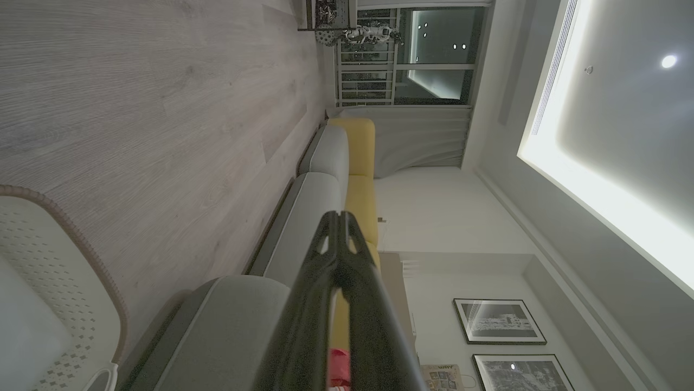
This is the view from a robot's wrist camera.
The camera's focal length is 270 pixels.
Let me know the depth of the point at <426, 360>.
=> approx. 1.99 m
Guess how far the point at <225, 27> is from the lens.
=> approx. 0.99 m
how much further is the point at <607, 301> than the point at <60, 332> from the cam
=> approx. 1.77 m
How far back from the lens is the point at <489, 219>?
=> approx. 3.15 m
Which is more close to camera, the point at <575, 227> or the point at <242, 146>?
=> the point at <242, 146>
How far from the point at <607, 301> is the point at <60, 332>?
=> approx. 3.29 m
